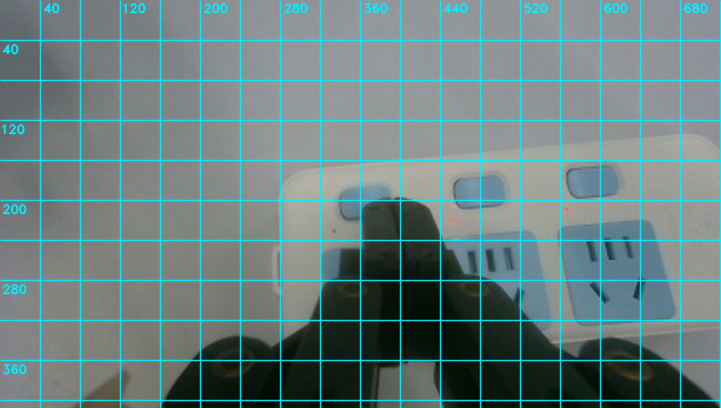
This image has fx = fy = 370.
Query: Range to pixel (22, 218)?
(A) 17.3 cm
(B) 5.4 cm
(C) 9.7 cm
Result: (A)
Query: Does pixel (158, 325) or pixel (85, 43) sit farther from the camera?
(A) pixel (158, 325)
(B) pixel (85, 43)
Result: (B)
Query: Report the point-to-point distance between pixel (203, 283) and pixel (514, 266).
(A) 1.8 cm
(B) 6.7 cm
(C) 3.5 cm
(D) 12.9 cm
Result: (D)
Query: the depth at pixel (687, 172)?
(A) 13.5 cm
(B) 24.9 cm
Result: (A)
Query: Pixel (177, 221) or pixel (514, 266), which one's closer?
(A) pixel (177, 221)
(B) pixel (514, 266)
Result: (B)
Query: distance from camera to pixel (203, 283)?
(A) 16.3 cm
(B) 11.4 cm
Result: (A)
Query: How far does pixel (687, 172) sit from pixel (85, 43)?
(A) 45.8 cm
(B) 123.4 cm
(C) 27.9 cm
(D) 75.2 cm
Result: (C)
